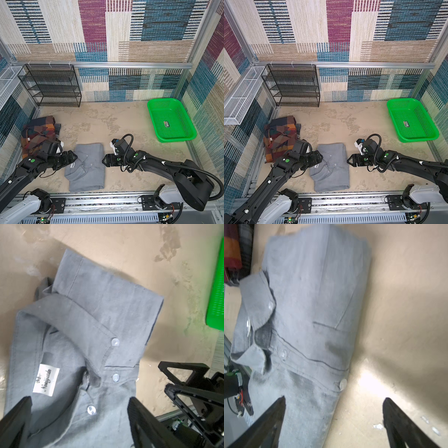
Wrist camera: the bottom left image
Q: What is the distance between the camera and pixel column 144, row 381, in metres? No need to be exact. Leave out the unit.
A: 0.35
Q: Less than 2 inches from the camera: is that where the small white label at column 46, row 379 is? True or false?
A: False
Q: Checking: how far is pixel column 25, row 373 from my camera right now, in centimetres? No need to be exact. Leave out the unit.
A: 12
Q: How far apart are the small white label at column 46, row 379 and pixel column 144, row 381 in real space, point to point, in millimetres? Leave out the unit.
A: 265
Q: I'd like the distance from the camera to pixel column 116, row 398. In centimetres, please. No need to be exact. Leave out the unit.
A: 21
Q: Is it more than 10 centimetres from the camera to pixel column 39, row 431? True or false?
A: True
